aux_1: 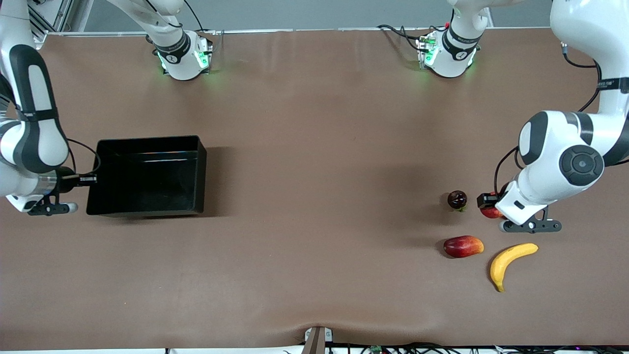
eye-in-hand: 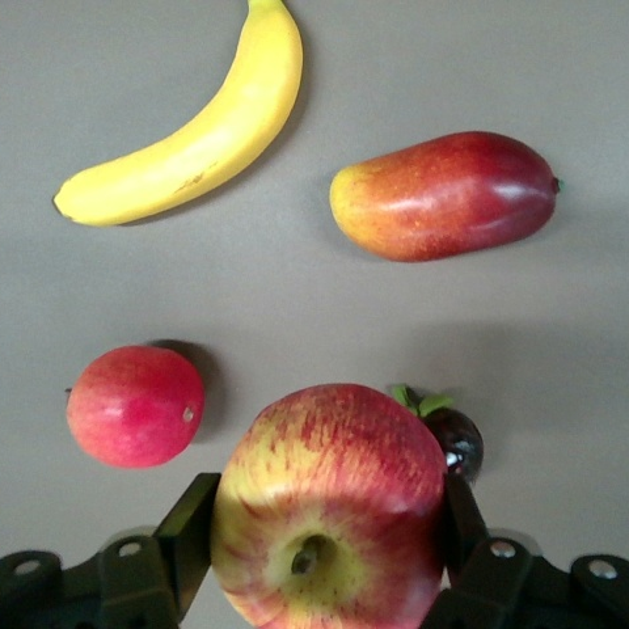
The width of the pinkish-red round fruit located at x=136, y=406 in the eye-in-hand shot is 8 cm.
